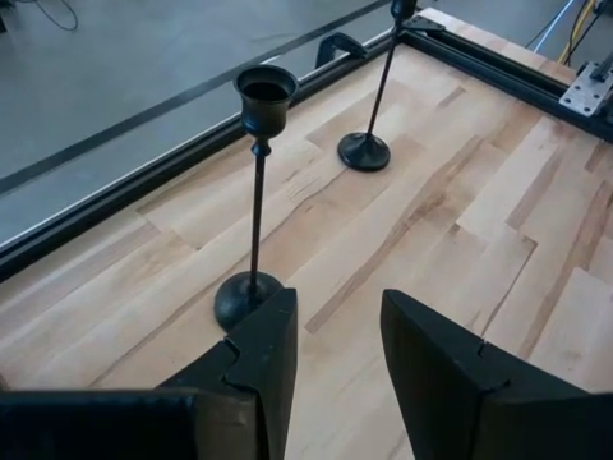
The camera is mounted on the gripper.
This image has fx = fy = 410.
What distance is the surface at (455, 113) from the camera at (cm)? Round it.
62 centimeters

What distance is the surface at (514, 88) from the camera at (cm)? Round it.
66 centimeters

What distance is the surface at (414, 224) from the camera at (cm)? Round it.
47 centimeters

What distance is the surface at (416, 353) from the camera at (cm)? Round it.
8 centimeters

What distance is the surface at (534, 395) from the camera at (cm)? Round it.
6 centimeters

What distance is the surface at (503, 247) from the camera at (cm)? Round it.
47 centimeters

Tell me the distance from the camera to the surface at (534, 101). (in cm) Round it.
65 centimeters

